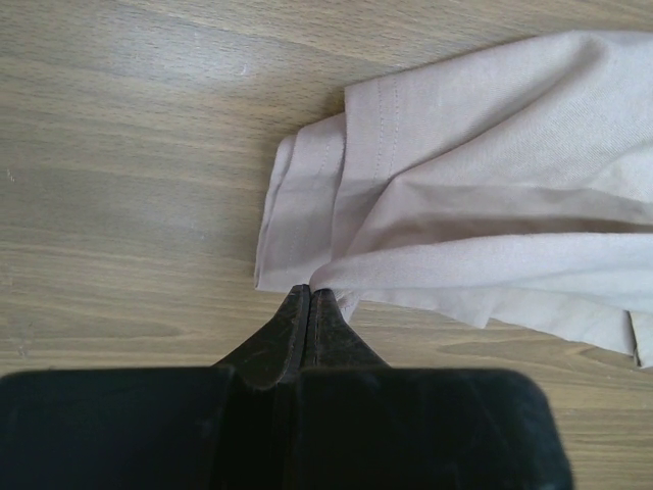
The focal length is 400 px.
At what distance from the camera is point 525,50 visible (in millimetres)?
180

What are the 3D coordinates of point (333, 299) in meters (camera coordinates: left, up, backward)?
(-0.001, -0.016, -0.128)

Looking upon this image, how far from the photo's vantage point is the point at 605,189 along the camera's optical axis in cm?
20.3

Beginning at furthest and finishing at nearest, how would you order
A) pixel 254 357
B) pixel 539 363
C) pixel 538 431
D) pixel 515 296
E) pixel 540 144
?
pixel 539 363 → pixel 515 296 → pixel 540 144 → pixel 254 357 → pixel 538 431

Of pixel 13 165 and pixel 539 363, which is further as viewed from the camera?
pixel 539 363

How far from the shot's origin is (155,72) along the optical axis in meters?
0.168

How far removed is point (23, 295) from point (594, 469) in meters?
0.388

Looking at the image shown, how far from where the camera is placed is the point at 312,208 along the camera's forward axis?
19.5cm

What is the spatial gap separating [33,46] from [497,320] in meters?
0.262

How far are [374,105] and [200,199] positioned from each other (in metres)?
0.092

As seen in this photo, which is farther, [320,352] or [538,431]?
[320,352]

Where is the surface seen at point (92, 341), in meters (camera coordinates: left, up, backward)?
(0.123, -0.047, -0.205)

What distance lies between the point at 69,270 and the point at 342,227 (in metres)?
0.133

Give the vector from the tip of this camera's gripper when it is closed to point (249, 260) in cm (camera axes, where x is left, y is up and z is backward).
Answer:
(3.4, 1.1, -5.2)

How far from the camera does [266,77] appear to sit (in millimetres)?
174

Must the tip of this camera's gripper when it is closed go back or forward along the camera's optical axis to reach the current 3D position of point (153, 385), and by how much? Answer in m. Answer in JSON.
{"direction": "back", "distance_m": 0.117}

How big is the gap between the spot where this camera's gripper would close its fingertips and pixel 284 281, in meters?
0.059

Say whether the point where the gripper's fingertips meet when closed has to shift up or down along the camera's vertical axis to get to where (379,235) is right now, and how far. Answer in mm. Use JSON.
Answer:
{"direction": "up", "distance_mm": 23}

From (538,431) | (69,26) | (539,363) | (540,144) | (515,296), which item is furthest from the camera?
(539,363)

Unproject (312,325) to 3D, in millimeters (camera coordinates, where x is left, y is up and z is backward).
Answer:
(4, -19, -103)

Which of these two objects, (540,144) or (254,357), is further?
(540,144)

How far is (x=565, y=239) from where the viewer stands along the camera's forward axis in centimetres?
19.5

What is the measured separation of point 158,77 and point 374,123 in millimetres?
96

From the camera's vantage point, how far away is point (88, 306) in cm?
19.8

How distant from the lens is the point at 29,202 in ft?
0.584

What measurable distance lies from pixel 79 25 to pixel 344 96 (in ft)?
0.366

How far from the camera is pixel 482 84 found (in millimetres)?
182
